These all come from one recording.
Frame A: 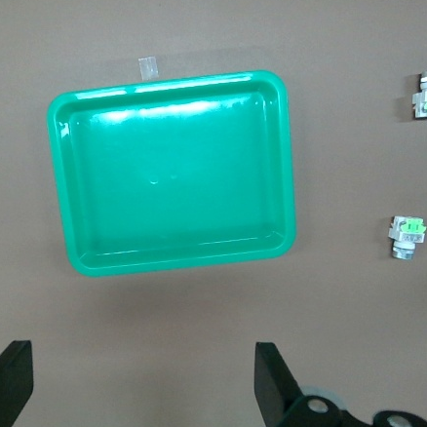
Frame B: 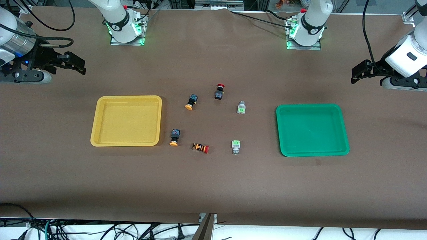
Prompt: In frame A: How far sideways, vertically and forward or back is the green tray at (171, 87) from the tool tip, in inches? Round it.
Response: Right 1 in, up 8 in, forward 15 in

